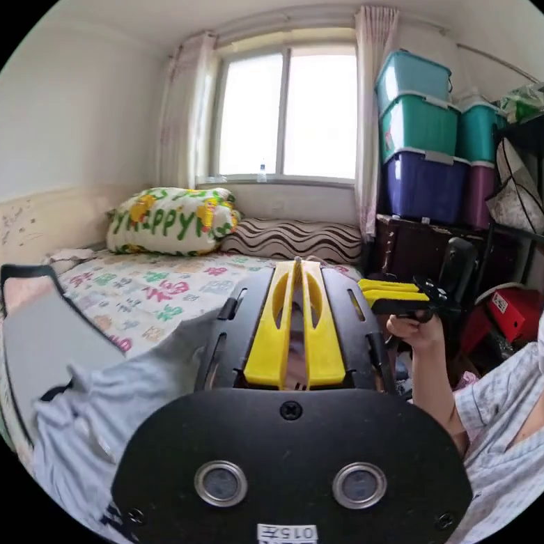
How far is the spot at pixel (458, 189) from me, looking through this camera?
63 cm.
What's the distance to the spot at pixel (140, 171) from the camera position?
181 cm.
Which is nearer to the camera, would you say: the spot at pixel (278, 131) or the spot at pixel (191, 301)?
The spot at pixel (191, 301).
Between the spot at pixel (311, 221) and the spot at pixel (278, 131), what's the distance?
94 cm.
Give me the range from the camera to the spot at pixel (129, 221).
126 cm.
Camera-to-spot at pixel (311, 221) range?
150 cm.
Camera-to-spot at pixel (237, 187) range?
163 cm.
